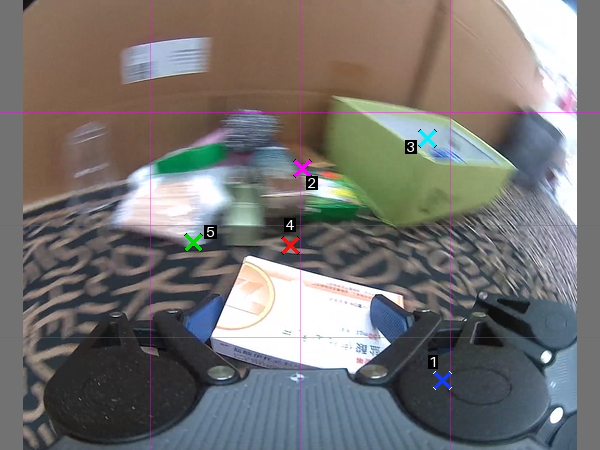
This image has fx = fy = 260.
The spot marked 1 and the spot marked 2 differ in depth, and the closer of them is the spot marked 1.
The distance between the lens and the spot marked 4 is 21cm.
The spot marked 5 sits 19cm from the camera.
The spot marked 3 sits 40cm from the camera.
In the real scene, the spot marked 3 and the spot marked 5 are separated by 41cm, point to point.
